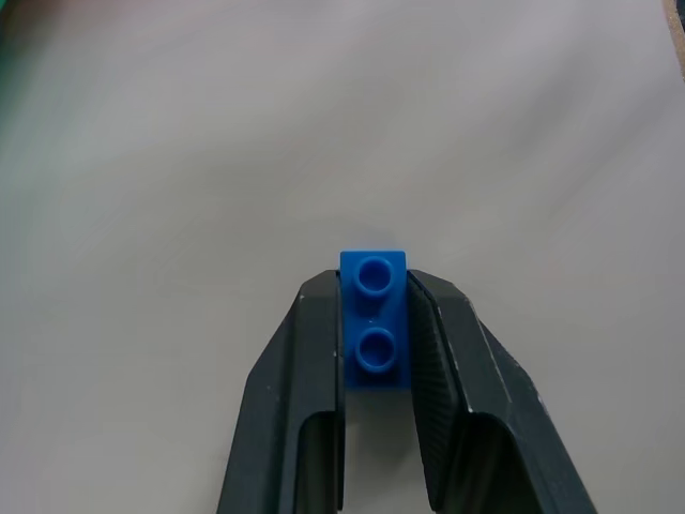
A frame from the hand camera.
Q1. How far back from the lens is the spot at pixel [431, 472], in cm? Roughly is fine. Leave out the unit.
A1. 7

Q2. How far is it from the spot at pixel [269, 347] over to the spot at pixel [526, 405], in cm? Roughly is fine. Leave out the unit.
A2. 4

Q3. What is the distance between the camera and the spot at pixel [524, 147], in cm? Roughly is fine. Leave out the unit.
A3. 12

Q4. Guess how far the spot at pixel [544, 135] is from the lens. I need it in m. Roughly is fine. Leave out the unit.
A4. 0.12

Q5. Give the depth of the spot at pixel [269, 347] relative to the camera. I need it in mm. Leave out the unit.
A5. 70

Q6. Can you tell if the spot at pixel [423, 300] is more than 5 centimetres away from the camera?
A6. Yes.

